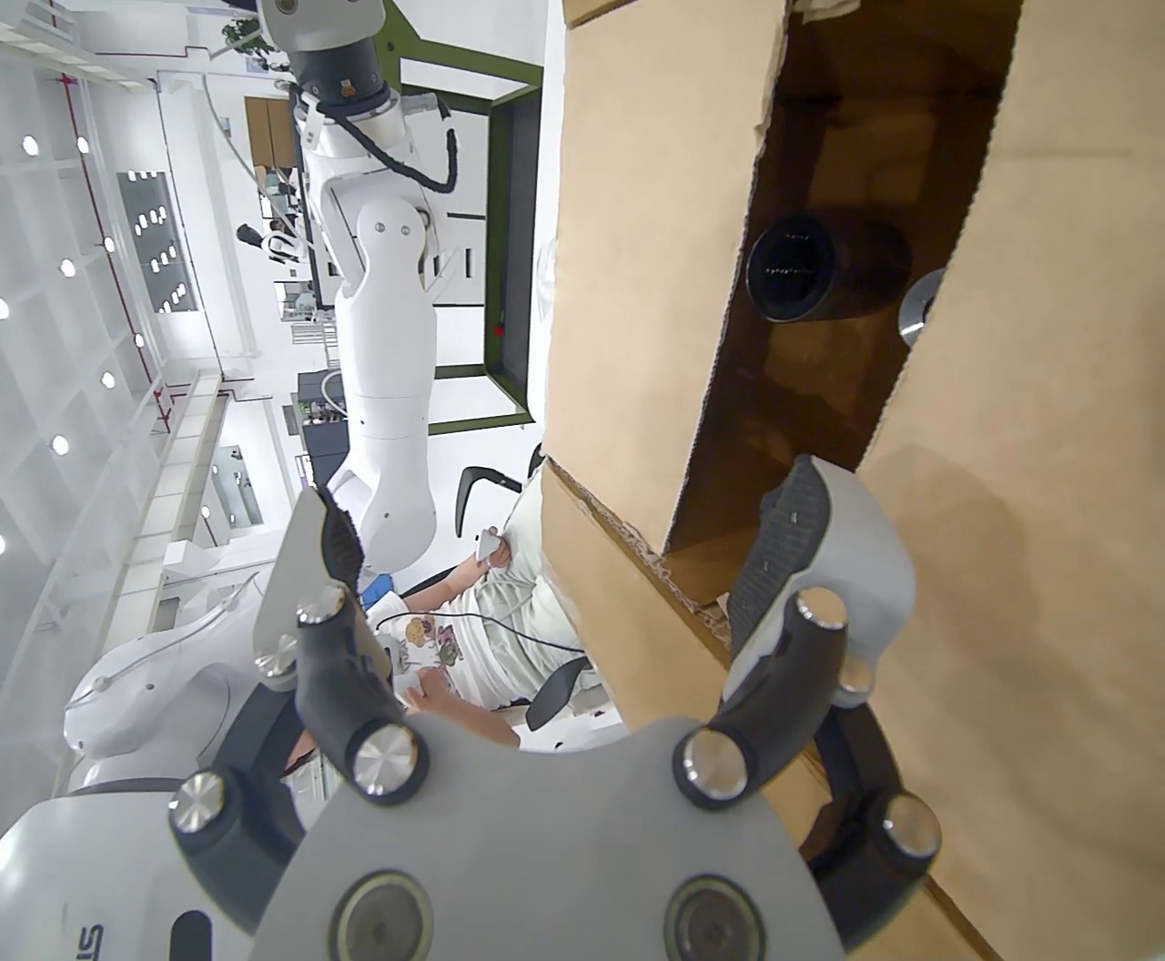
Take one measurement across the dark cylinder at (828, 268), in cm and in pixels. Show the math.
Physical size ~ 4.9 cm
Edge pixels: (825, 212), (832, 319)
Size in pixels = sqrt((832 - 825)**2 + (319 - 212)**2) = 107 px
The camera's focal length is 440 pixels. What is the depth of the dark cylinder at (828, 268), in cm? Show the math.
Depth = focal length * physical size / size in pixels = 440 * 4.9 / 107 = 20.1 cm
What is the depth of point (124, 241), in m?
4.98
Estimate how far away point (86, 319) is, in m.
4.79
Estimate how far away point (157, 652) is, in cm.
38.3
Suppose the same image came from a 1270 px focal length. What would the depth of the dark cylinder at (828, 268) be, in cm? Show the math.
Depth = focal length * physical size / size in pixels = 1270 * 4.9 / 107 = 58.2 cm
